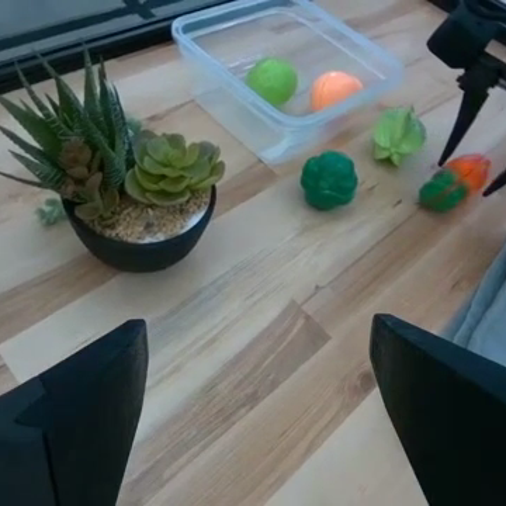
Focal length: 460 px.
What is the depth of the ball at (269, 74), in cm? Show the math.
Real size ≈ 4.6 cm
Edge pixels: (257, 62), (291, 96)
Size in the image = √((291 − 257)² + (96 − 62)²) = 48 px
Depth = focal length × real size ÷ size in the image = 460 × 4.6 ÷ 48 = 44.1 cm
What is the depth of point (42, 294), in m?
0.313
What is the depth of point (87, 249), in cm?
30.6
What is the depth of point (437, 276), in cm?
37.6
